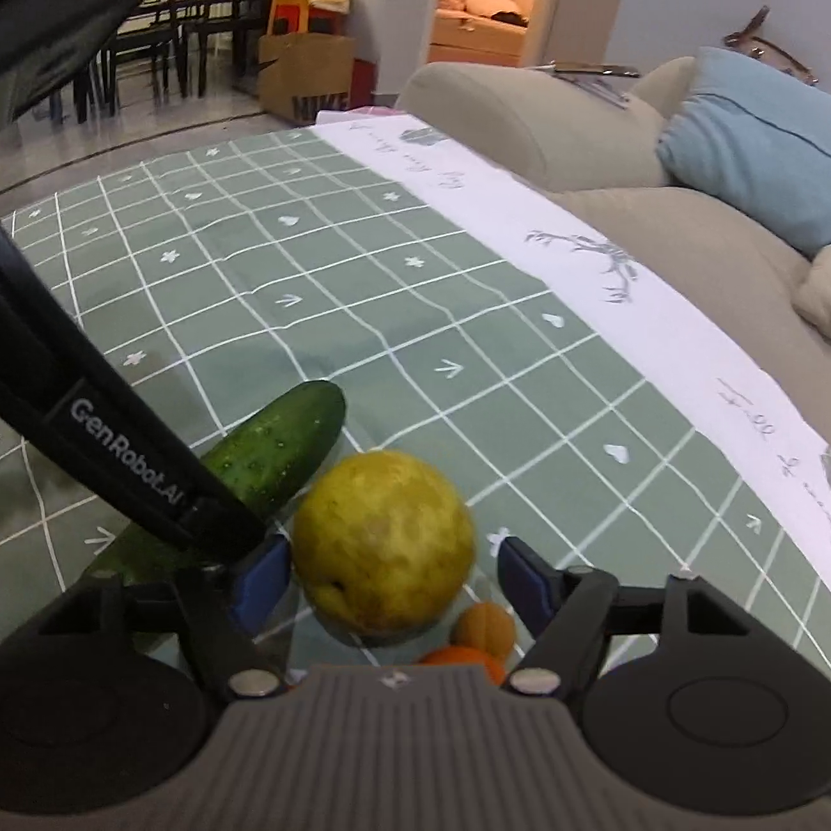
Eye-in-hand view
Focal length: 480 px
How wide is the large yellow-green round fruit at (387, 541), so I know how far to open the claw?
5.2 cm
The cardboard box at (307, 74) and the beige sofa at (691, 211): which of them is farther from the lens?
the cardboard box
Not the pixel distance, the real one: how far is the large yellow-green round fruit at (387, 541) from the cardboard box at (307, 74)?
185.3 cm
